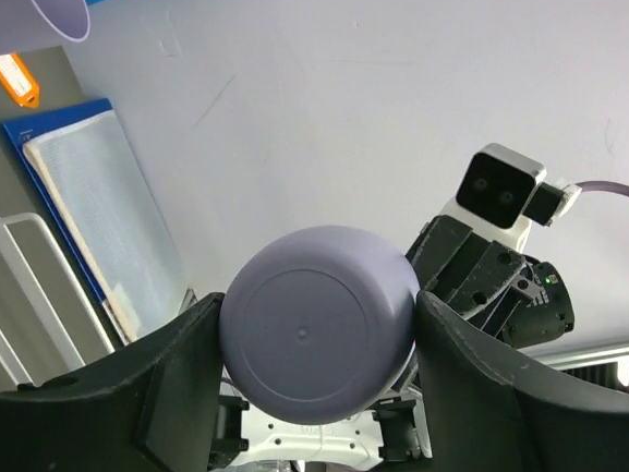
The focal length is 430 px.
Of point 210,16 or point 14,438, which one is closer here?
point 14,438

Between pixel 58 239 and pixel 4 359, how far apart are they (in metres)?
0.184

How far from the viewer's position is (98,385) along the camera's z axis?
7.1cm

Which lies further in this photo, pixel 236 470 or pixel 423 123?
pixel 236 470

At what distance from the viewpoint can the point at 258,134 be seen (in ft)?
2.203

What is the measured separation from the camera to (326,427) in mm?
532

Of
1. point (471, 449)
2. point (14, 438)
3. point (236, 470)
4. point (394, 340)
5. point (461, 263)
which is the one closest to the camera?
point (14, 438)

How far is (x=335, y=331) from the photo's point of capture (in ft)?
0.380

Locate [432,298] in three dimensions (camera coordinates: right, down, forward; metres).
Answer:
(0.037, 0.020, 0.135)

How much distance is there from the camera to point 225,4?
0.597m

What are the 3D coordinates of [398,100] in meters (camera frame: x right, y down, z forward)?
(0.125, -0.202, 0.639)

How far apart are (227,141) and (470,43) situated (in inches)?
15.19

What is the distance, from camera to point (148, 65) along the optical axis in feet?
2.088

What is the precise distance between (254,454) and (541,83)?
2.077ft

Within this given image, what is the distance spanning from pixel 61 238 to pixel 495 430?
535mm

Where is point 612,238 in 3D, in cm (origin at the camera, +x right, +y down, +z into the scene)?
(50.2, 0.4, 70.8)

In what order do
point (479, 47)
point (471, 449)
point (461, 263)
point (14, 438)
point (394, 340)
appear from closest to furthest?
point (14, 438) < point (471, 449) < point (394, 340) < point (461, 263) < point (479, 47)

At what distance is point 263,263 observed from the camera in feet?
0.395

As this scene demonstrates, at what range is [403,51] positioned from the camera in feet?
2.004

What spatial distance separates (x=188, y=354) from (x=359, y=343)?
0.045 meters

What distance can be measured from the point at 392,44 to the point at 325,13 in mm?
104

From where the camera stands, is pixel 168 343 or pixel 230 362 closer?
pixel 168 343

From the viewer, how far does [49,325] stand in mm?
323
